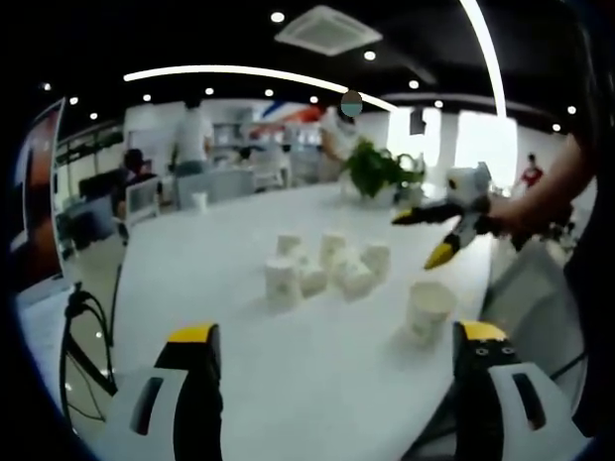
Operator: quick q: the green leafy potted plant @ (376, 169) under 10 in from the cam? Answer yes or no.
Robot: No.
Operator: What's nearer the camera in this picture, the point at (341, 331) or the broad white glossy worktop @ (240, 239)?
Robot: The point at (341, 331).
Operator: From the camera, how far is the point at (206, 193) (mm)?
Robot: 1073 mm.
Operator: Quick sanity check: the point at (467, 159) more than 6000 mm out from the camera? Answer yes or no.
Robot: No.
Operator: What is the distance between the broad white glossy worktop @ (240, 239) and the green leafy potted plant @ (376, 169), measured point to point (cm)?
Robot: 60.3 cm.
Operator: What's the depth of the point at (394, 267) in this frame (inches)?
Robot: 18.4 in.
